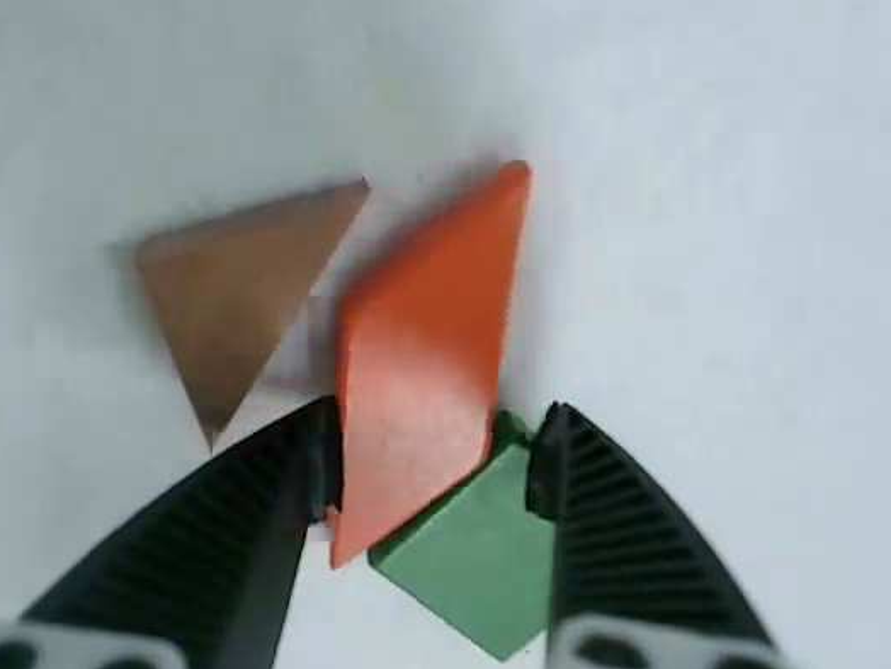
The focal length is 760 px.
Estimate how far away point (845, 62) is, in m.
0.113
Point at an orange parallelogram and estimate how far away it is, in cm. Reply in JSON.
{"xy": [431, 337], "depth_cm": 11.2}
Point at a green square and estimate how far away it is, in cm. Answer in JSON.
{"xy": [473, 560], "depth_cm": 12.9}
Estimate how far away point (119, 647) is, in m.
0.075
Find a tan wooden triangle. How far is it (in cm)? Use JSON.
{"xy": [235, 280], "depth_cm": 11.1}
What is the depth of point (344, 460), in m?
0.120
